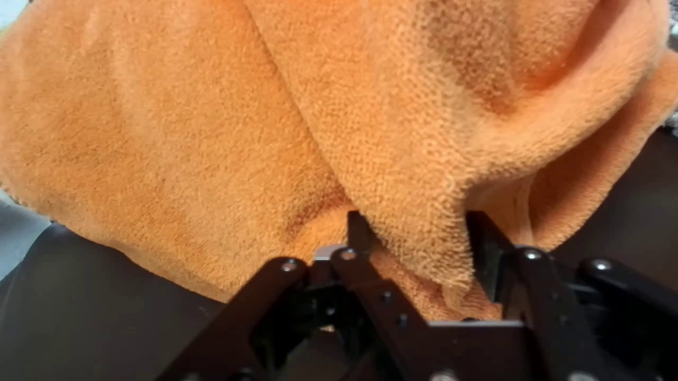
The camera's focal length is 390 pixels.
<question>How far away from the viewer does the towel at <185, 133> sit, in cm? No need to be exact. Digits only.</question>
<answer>19</answer>
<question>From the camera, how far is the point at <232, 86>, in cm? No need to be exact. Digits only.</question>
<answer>18</answer>
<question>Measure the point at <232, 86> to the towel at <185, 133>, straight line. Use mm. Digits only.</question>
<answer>36</answer>
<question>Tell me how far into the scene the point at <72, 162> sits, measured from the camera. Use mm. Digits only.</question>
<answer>227</answer>
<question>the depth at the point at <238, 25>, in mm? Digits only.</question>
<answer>171</answer>
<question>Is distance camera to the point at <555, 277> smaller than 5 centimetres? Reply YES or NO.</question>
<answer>NO</answer>
